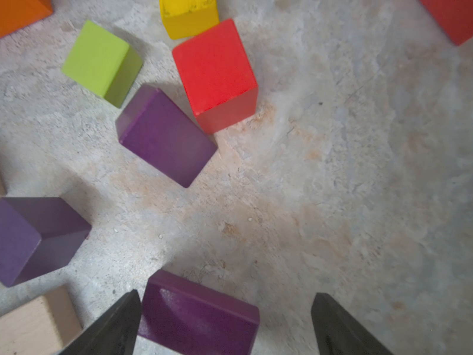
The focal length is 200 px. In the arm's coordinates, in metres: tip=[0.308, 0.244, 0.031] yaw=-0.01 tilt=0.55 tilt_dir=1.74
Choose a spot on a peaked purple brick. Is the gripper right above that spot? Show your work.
Peaked purple brick: at (165, 135)
Where the gripper would land: (228, 297)
Error right in the image ≈ -0.031 m
Error up in the image ≈ 0.073 m
Image right, in the arm's axes = (cos(yaw), sin(yaw)) = (cos(-0.01), sin(-0.01)) = (1.000, -0.010)
Image up, in the arm's axes = (-sin(yaw), cos(yaw)) = (0.010, 1.000)
Move = error right × image right + error up × image up = -0.031 × (1.000, -0.010) + 0.073 × (0.010, 1.000) = (-0.030, 0.073) m
Goal = tip + move = (0.308, 0.244) + (-0.030, 0.073) = (0.278, 0.317) m
Length of the move = √((-0.030)² + 0.073²) = 0.079 m
Lined up (within 0.02 m)? 0.079 ≥ 0.02, so no
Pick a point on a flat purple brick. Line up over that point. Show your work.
Flat purple brick: at (196, 314)
Where the gripper would land: (228, 297)
Error right in the image ≈ -0.015 m
Error up in the image ≈ -0.005 m
Image right, in the arm's axes = (cos(yaw), sin(yaw)) = (cos(-0.01), sin(-0.01)) = (1.000, -0.010)
Image up, in the arm's axes = (-sin(yaw), cos(yaw)) = (0.010, 1.000)
Move = error right × image right + error up × image up = -0.015 × (1.000, -0.010) + (-0.005) × (0.010, 1.000) = (-0.015, -0.005) m
Goal = tip + move = (0.308, 0.244) + (-0.015, -0.005) = (0.293, 0.239) m
Length of the move = √((-0.015)² + (-0.005)²) = 0.016 m
Lined up to begin with (within 0.02 m)? 0.016 < 0.02, so yes
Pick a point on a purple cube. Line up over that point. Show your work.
Purple cube: at (27, 240)
Where the gripper would land: (228, 297)
Error right in the image ≈ -0.093 m
Error up in the image ≈ 0.026 m
Image right, in the arm's axes = (cos(yaw), sin(yaw)) = (cos(-0.01), sin(-0.01)) = (1.000, -0.010)
Image up, in the arm's axes = (-sin(yaw), cos(yaw)) = (0.010, 1.000)
Move = error right × image right + error up × image up = -0.093 × (1.000, -0.010) + 0.026 × (0.010, 1.000) = (-0.093, 0.027) m
Goal = tip + move = (0.308, 0.244) + (-0.093, 0.027) = (0.215, 0.271) m
Length of the move = √((-0.093)² + 0.027²) = 0.097 m
Lined up to begin with (within 0.02 m)? 0.097 ≥ 0.02, so no
